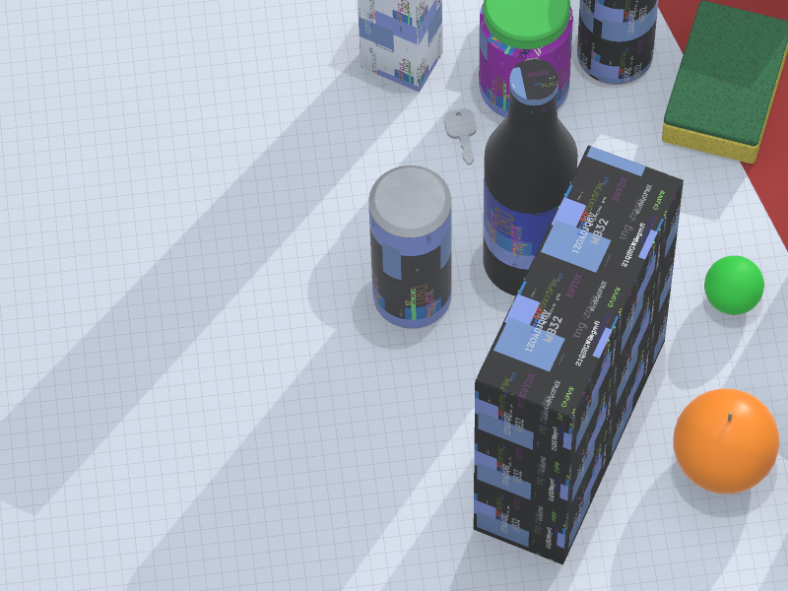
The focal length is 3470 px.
### What's the z-distance of the box located at column 574, row 354 from the camera?
2.07 meters

### What's the z-distance of the bottle located at column 524, row 174 from the camera?
2.20 meters

### What's the z-distance of the sponge located at column 726, row 82 from the camera?
2.37 meters

### What's the z-distance of the point at column 375, row 589 from the camera?
2.24 meters

### What's the z-distance of the key located at column 461, row 130 from the camera?
2.39 meters

